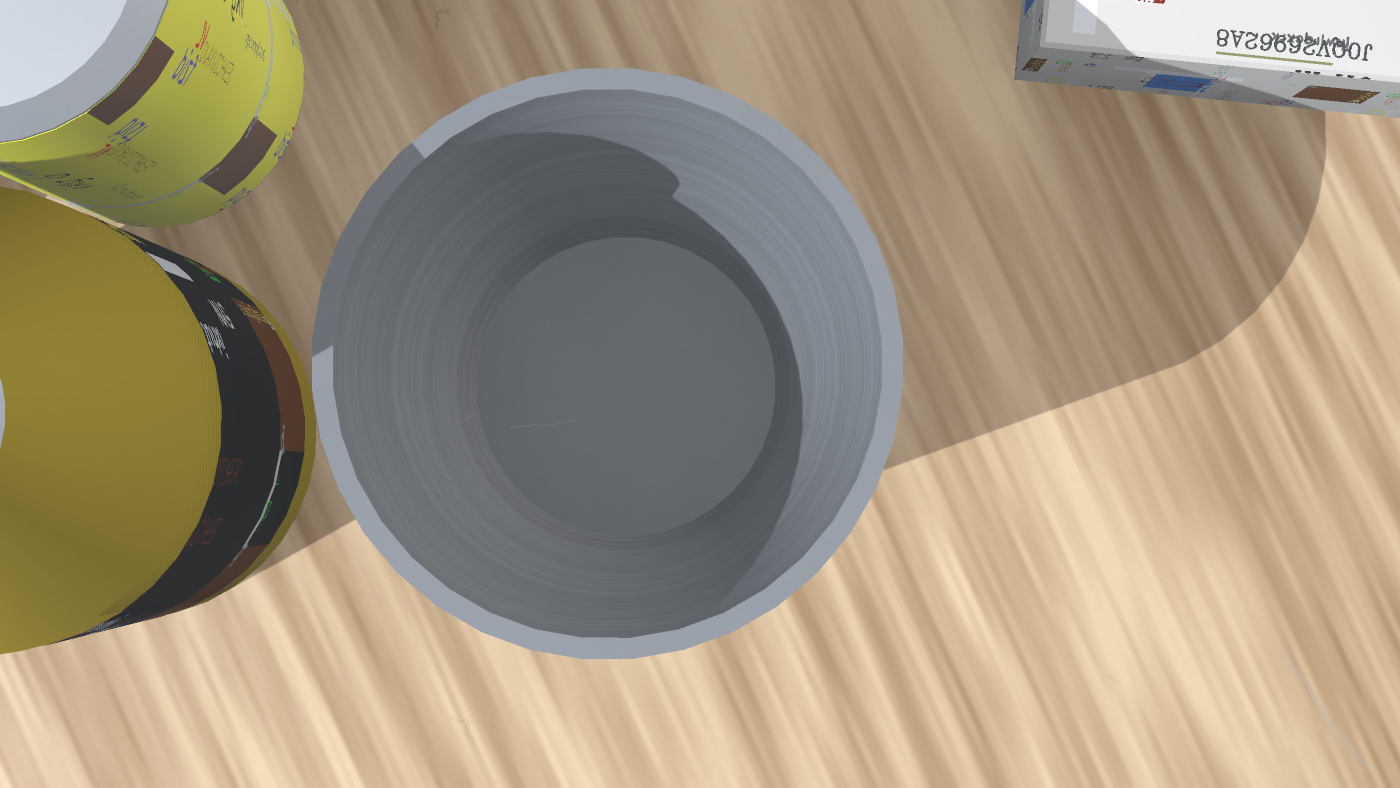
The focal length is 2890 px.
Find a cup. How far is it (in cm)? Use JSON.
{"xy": [607, 363], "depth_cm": 51.0}
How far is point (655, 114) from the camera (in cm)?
42.3
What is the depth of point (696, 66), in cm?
51.6
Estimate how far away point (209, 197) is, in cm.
49.2
